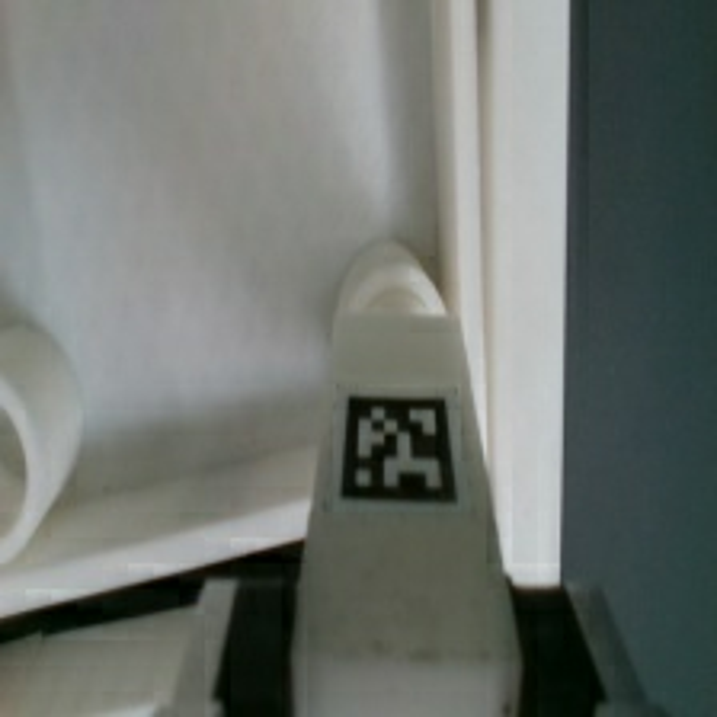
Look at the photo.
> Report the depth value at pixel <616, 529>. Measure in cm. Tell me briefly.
19.1 centimetres from the camera.
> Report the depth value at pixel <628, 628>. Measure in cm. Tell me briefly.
19.8 centimetres from the camera.
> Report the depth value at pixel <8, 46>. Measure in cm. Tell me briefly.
14.7 centimetres from the camera.
